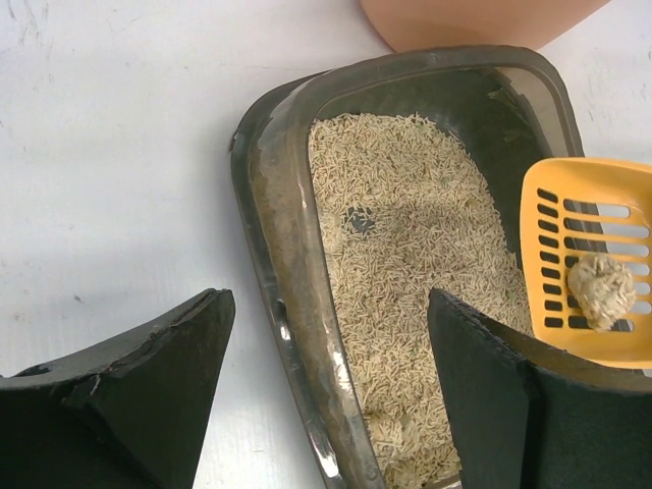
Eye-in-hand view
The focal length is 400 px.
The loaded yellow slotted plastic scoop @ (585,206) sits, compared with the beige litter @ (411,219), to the right in the photo.
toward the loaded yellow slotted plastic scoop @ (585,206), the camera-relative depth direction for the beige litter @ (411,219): closer
